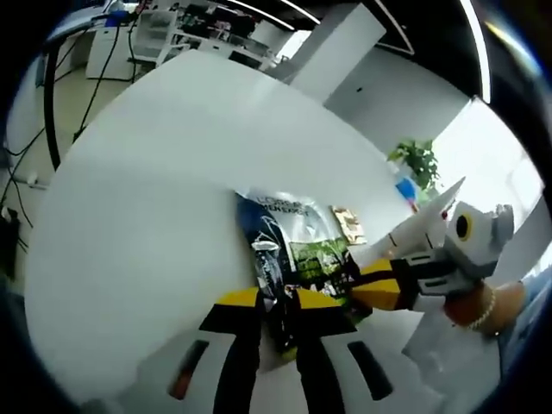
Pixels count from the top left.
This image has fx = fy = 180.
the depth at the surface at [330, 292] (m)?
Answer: Approximately 0.152 m
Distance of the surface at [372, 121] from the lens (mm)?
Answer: Approximately 2572 mm
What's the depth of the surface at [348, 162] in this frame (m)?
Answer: Approximately 0.466 m
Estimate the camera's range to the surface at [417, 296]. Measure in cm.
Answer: Approximately 11.2 cm
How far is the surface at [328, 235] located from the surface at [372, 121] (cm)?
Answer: Approximately 318.2 cm
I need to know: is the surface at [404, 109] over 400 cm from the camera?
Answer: No
